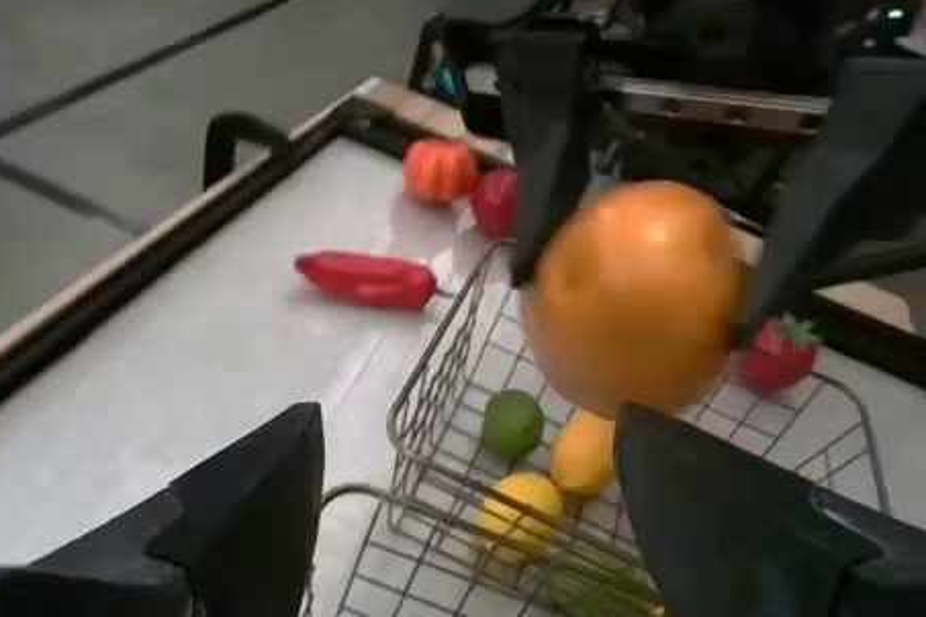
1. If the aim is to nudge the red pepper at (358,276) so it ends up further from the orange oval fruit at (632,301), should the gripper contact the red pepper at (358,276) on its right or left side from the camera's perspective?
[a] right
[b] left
a
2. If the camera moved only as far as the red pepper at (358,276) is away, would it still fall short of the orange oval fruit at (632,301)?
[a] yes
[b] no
b
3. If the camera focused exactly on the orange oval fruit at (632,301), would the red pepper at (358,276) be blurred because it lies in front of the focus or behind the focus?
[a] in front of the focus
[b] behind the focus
b
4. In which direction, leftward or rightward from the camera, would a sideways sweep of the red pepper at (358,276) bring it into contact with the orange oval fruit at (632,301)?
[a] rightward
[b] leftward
a
